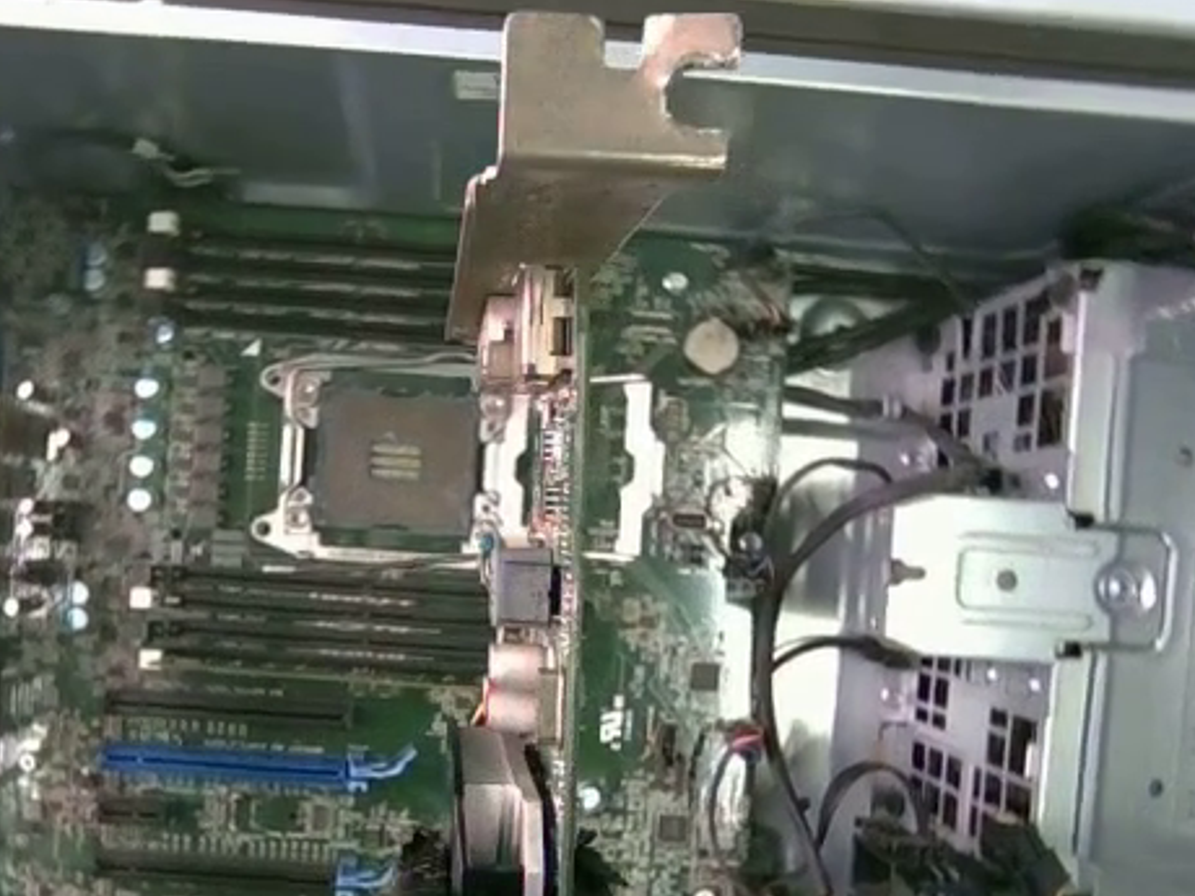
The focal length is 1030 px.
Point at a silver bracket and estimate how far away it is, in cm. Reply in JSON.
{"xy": [1001, 580], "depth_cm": 30.4}
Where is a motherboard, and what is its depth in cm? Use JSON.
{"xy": [227, 564], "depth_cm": 38.0}
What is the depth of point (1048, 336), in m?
0.322
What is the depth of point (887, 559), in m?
0.307
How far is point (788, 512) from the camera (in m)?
0.387
